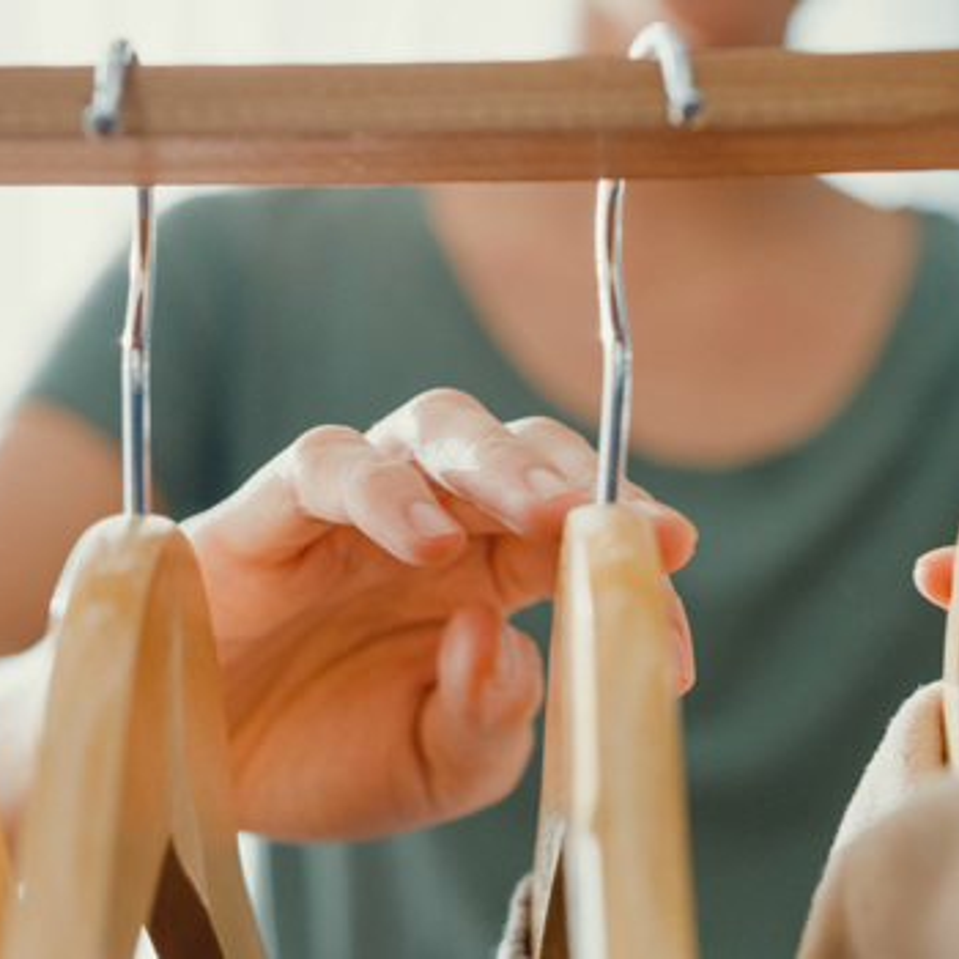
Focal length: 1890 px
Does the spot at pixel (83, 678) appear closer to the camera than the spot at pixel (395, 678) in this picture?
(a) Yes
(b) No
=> a
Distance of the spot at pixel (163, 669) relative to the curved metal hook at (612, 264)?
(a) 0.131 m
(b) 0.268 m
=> a
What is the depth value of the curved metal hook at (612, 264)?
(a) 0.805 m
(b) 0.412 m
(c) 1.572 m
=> b
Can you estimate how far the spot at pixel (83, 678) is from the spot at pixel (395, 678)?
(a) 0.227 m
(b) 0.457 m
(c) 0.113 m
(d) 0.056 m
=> a
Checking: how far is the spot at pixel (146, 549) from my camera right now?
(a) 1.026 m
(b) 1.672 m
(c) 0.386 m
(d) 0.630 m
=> c
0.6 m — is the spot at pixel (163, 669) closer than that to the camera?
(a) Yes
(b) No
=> a
